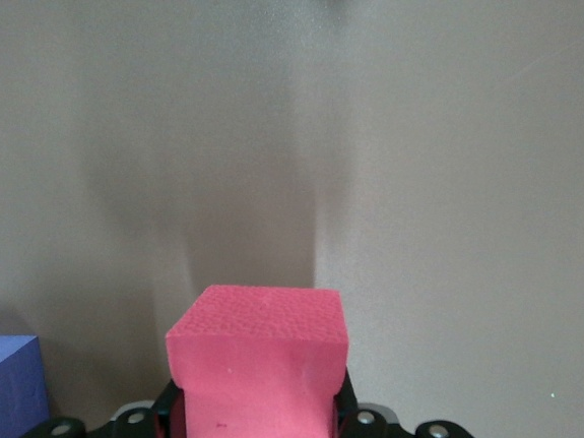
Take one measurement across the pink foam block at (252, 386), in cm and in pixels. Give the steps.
Physical span ≈ 5.3 cm
Endpoints: (181, 386), (339, 386)
Apparent span = 339 − 181 = 158 px
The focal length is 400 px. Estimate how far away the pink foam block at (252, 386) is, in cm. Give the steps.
Distance = focal length × physical span / apparent span = 400 × 5.3 / 158 = 13.4 cm
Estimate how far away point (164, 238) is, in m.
0.23
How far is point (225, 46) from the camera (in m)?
0.20
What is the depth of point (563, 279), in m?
0.23
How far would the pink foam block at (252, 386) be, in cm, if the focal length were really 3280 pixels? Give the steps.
Distance = focal length × physical span / apparent span = 3280 × 5.3 / 158 = 110.0 cm
